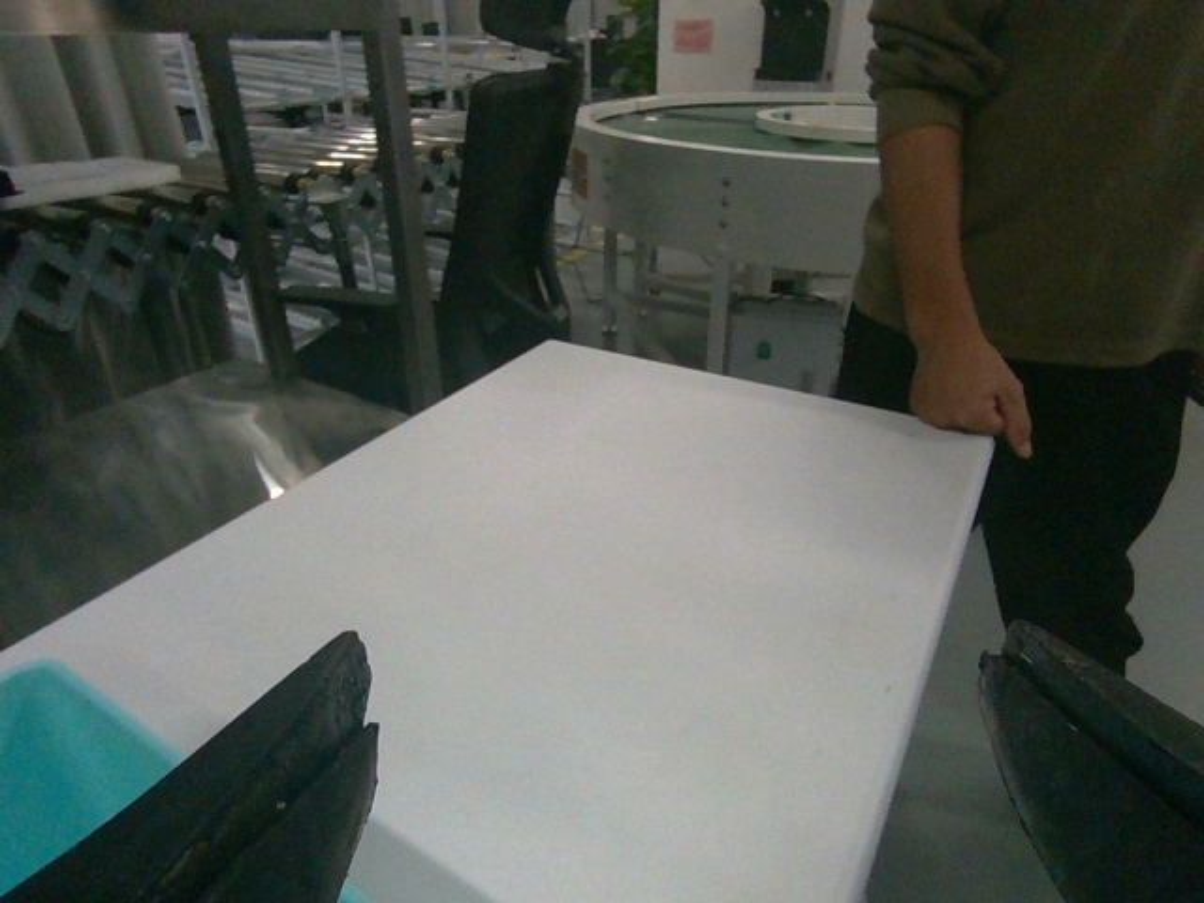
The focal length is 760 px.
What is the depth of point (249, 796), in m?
0.074
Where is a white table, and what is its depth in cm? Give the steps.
Location: (621, 602)
Edges: (169, 559), (912, 716)
Apparent size = sqrt((912 - 169)^2 + (716 - 559)^2) = 759 px
Physical size ≈ 51.0 cm
Depth = focal length * physical size / apparent size = 760 * 51.0 / 759 = 51.1 cm
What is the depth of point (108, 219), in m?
1.361
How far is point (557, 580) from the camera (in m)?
0.538
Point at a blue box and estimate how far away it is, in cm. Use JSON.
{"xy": [66, 772], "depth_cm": 32.0}
